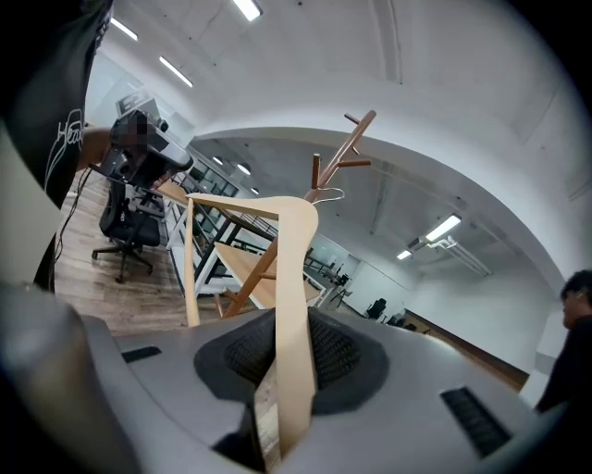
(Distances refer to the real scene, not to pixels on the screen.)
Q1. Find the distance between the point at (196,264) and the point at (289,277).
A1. Measured point to point, the point at (196,264) and the point at (289,277) are 185.1 cm apart.

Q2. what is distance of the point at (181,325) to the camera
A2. Seen from the camera, the point at (181,325) lies at a depth of 89.8 cm.

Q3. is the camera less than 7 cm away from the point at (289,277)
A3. no

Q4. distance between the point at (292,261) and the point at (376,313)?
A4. The distance separating the point at (292,261) and the point at (376,313) is roughly 600.5 cm.

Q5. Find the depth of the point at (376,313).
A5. The distance between the lens and the point at (376,313) is 450.0 cm.

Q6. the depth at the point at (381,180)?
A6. The depth of the point at (381,180) is 263.4 cm.

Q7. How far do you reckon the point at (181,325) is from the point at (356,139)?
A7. The point at (181,325) and the point at (356,139) are 168.9 cm apart.

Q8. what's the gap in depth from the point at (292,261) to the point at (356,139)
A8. The depth gap between the point at (292,261) and the farther point at (356,139) is 25.9 cm.

